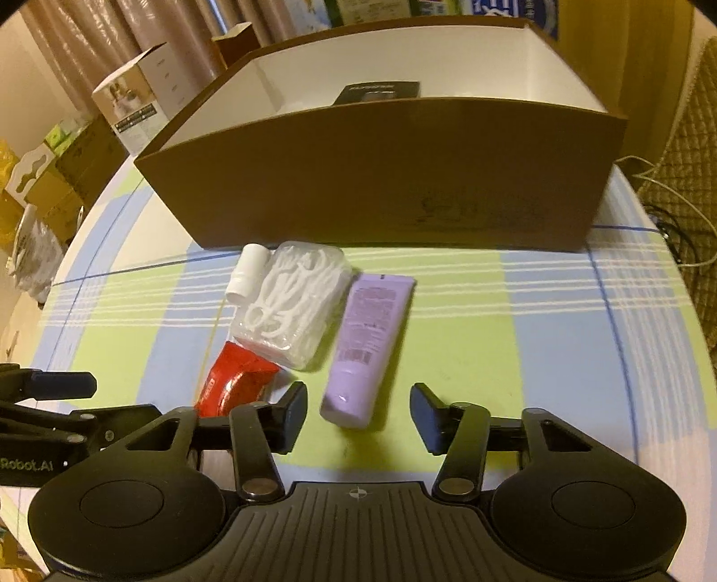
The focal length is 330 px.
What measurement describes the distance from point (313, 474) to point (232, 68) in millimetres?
416

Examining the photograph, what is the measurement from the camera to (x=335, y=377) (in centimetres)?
18.3

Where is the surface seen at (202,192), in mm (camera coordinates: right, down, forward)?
(-121, -92, 231)

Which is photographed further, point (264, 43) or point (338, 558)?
point (264, 43)

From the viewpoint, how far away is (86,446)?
95 millimetres

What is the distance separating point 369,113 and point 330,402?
156mm

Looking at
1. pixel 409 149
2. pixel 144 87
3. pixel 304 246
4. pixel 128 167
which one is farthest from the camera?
pixel 128 167

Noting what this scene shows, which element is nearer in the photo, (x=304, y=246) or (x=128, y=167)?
(x=304, y=246)

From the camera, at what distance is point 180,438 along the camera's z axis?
71mm

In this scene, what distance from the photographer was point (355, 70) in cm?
33.2

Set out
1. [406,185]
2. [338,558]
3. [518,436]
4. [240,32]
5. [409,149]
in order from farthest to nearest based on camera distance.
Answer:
[240,32]
[406,185]
[409,149]
[518,436]
[338,558]

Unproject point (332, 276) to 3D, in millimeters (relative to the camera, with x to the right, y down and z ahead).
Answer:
(-17, -23, 227)

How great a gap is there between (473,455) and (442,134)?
158 millimetres

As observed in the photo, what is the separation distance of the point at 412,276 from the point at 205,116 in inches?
10.35

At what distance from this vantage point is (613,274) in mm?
197

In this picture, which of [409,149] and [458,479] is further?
[409,149]

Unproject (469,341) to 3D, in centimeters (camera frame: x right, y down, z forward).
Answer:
(7.0, 2.0, 20.3)

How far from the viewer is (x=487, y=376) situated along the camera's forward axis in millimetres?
188

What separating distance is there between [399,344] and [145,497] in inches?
7.11

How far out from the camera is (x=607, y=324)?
18.2 cm

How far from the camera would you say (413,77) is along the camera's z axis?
1.077 ft

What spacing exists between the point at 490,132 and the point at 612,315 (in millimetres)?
148

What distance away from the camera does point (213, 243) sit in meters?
0.293
